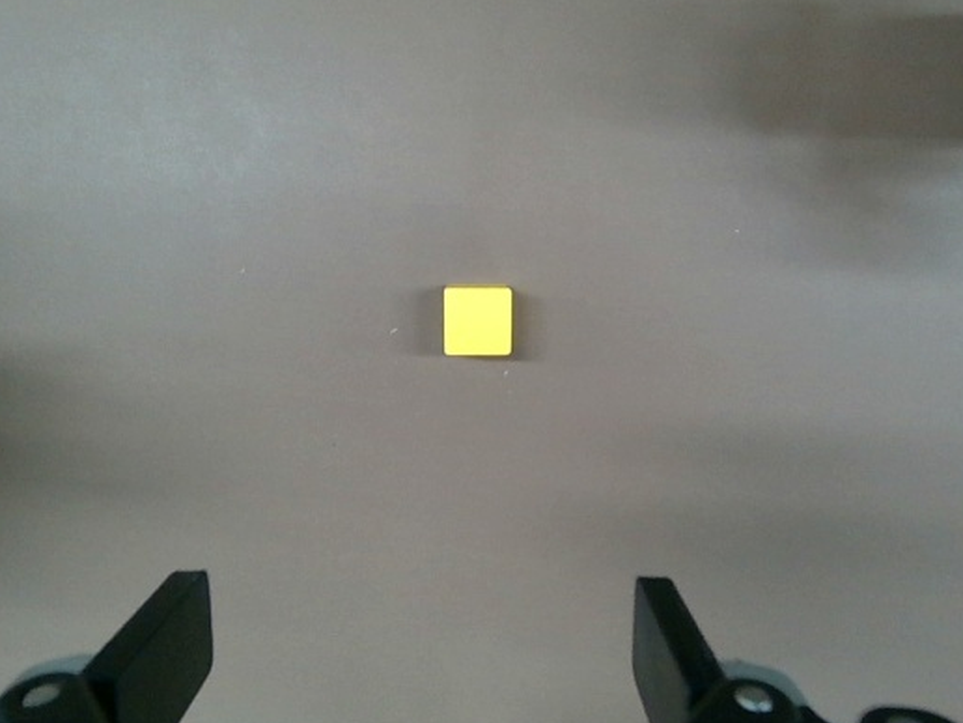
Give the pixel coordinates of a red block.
not in the image
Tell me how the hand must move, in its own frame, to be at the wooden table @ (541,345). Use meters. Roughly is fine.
can't see any wooden table
